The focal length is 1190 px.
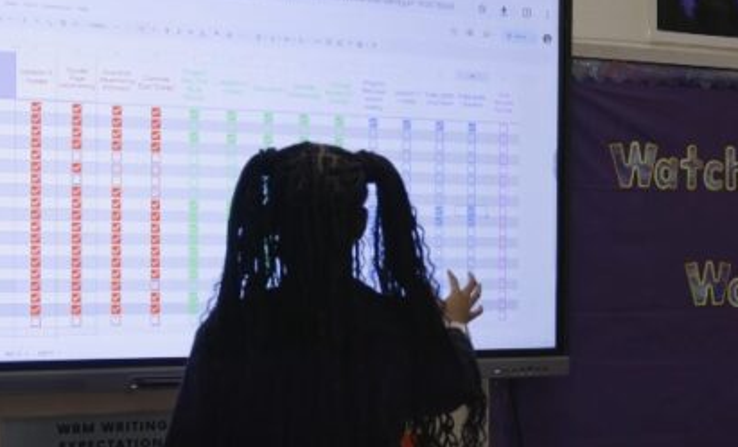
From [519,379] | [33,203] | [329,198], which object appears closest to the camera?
[329,198]

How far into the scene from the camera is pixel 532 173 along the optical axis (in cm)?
251

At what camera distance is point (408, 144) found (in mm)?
2410

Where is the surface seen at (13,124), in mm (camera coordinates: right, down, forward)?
(-624, -172, 2114)

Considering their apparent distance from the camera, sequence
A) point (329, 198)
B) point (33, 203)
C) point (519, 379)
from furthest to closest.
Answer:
1. point (519, 379)
2. point (33, 203)
3. point (329, 198)

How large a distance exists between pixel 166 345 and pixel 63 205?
0.32 metres

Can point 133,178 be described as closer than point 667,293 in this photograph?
Yes

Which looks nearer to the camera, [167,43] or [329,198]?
[329,198]

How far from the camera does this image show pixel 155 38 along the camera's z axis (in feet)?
7.27

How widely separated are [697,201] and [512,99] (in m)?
0.59

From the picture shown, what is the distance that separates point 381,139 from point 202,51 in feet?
1.30

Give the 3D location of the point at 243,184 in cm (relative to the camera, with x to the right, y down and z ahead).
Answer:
(-18, -6, 171)

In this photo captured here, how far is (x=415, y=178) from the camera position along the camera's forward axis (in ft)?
7.91

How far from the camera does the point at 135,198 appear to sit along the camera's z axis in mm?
2209

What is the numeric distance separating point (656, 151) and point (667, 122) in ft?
0.24

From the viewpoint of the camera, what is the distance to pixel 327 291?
1651 mm

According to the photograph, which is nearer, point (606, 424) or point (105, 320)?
point (105, 320)

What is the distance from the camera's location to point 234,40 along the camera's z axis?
227cm

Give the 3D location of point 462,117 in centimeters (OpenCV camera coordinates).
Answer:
(19, -22, 246)

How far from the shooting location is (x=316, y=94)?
7.65 feet

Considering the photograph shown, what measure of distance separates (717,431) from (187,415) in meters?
1.59

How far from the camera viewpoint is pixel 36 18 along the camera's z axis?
2135mm

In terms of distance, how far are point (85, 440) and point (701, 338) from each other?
4.67ft
